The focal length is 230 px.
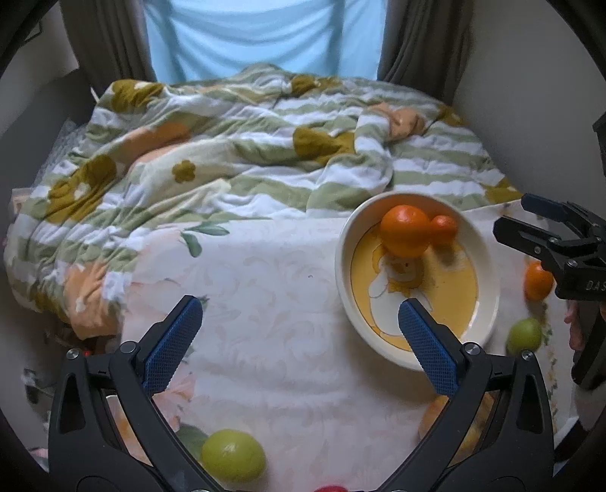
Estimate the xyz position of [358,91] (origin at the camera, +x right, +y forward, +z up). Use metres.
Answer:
(0.233, 0.822, 0.585)

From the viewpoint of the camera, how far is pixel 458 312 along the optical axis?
0.668 ft

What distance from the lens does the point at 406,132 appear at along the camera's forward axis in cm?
68.7

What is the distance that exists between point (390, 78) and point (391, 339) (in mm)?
1344

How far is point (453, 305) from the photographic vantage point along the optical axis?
0.21 metres

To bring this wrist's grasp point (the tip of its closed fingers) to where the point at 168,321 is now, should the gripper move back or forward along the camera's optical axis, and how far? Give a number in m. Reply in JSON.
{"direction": "back", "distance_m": 0.050}

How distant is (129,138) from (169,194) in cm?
29.6

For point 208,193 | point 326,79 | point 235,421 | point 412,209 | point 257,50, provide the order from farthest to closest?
1. point 257,50
2. point 326,79
3. point 208,193
4. point 412,209
5. point 235,421

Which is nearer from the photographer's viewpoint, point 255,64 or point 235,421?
point 235,421

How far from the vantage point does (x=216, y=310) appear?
212mm

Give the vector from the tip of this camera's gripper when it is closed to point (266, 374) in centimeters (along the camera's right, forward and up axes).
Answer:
(-3.2, 5.1, -9.3)

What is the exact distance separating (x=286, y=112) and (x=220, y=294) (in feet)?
2.40

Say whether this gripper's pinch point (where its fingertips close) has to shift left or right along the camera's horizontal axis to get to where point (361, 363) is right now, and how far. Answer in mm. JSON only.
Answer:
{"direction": "right", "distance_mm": 55}

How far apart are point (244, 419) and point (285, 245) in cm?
18.7

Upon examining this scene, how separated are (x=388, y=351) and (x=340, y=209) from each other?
0.32 metres

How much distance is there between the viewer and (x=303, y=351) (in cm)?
19.4

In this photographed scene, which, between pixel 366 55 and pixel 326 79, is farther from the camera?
pixel 366 55

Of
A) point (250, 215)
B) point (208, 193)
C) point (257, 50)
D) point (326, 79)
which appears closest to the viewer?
point (250, 215)

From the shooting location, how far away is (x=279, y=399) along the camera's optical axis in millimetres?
169

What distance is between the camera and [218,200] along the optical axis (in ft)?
1.71

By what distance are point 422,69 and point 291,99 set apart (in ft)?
2.69

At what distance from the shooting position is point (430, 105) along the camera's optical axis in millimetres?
815

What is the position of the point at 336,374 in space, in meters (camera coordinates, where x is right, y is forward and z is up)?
(0.031, 0.182, -0.129)

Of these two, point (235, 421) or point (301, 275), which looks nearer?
point (235, 421)

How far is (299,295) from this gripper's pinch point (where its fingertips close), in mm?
98

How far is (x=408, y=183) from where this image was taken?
1.858 ft

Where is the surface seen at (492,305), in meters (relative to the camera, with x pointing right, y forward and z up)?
(0.208, 0.183, -0.080)
